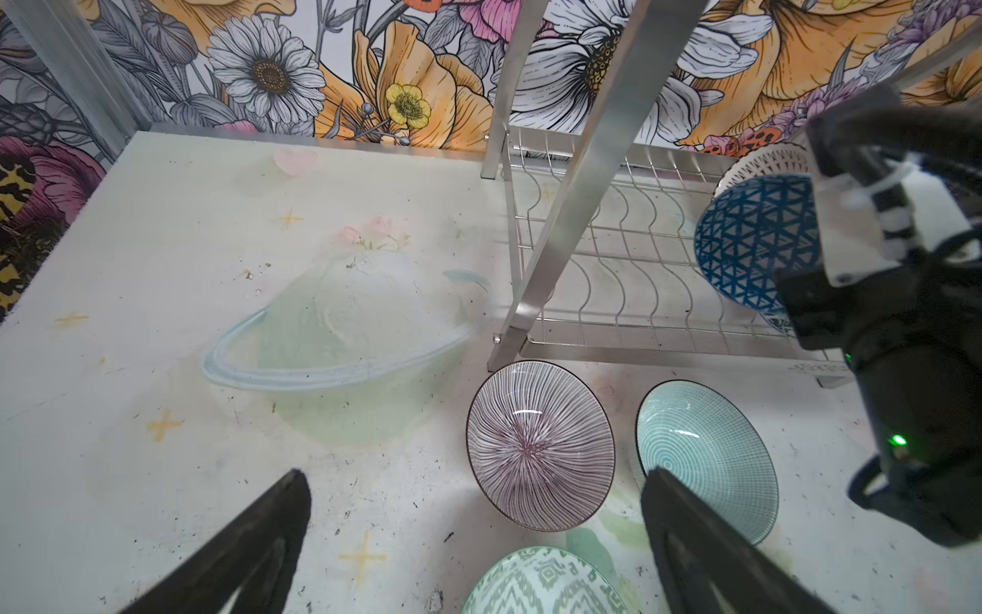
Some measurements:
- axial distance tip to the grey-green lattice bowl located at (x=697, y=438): 162 millimeters
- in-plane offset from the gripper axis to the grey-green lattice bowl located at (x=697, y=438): Right: 202 millimeters and down: 160 millimeters
